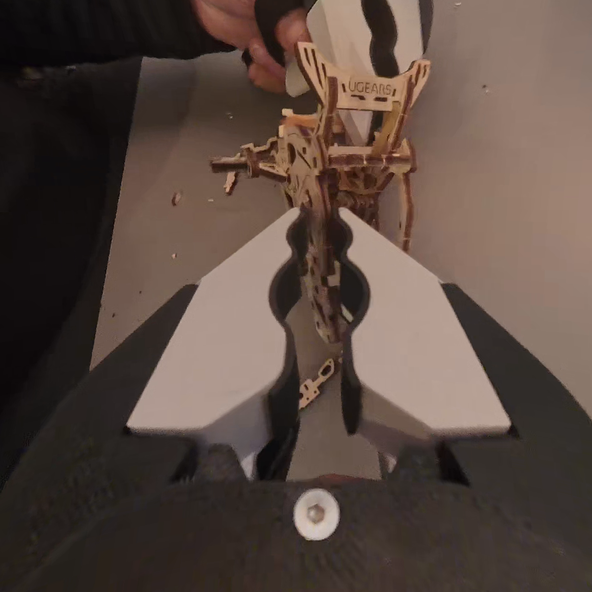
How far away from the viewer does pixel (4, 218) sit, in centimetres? Looks like 24.7 centimetres.
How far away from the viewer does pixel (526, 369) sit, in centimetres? Looks like 7.3 centimetres.
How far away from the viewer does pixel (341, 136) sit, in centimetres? Looks like 15.5 centimetres.
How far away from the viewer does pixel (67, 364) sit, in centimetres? Looks like 28.4 centimetres.
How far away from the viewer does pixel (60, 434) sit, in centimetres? Looks like 6.8 centimetres.
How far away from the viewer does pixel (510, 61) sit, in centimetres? Looks like 20.5 centimetres.
